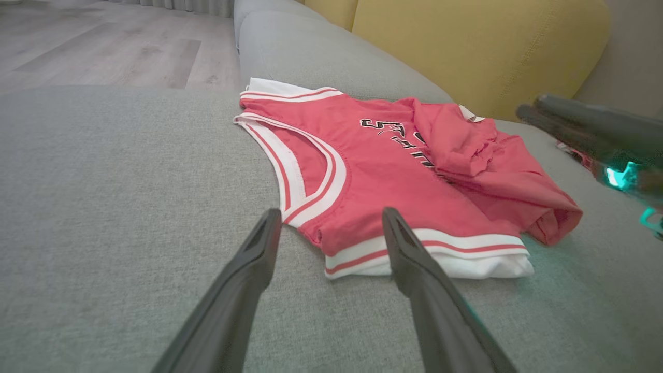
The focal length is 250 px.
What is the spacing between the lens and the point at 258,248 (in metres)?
0.082

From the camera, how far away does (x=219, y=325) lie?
0.192 feet

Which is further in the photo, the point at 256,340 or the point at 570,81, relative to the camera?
the point at 570,81

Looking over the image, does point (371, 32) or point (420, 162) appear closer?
point (420, 162)

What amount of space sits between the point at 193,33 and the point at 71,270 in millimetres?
2527

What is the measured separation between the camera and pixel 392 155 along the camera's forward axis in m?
0.230

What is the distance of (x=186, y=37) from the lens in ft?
6.092

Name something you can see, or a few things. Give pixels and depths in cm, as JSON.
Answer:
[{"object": "yellow back cushion", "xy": [465, 46], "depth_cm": 73.3}]

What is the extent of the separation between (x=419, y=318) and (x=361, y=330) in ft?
0.258

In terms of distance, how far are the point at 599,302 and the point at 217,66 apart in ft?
5.933

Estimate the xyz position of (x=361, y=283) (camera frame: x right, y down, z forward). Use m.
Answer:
(0.019, 0.053, 0.158)

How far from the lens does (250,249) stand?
0.081m

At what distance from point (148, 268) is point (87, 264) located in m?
0.032

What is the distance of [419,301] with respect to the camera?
0.237ft

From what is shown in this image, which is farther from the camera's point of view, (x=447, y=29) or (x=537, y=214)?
(x=447, y=29)

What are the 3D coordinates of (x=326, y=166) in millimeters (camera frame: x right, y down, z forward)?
(-5, -28, 228)

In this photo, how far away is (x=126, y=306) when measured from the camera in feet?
0.398

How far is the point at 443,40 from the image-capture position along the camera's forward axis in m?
0.812
